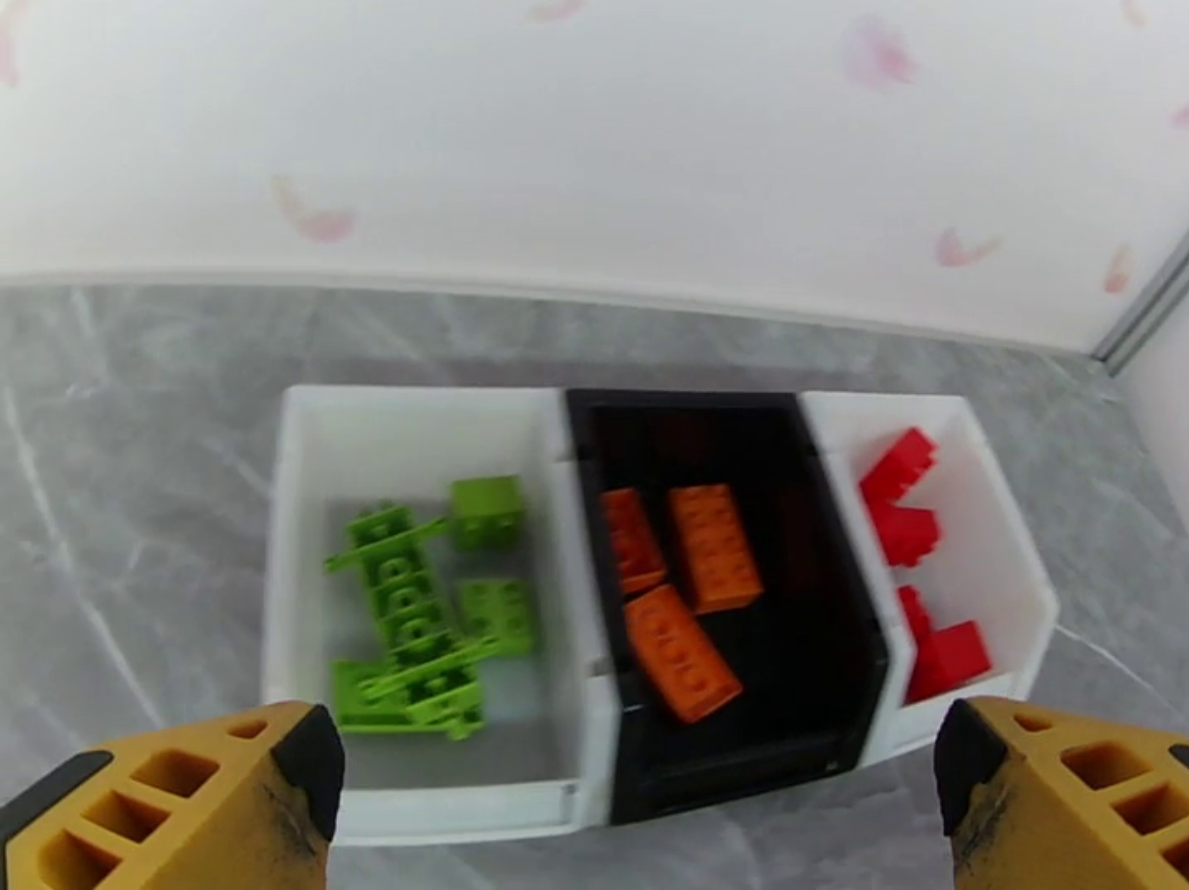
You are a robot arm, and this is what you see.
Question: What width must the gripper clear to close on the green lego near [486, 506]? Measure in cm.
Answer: 3.4

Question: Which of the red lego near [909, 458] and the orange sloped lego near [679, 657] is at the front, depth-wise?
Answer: orange sloped lego

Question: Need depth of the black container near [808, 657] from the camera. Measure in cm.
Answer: 30.7

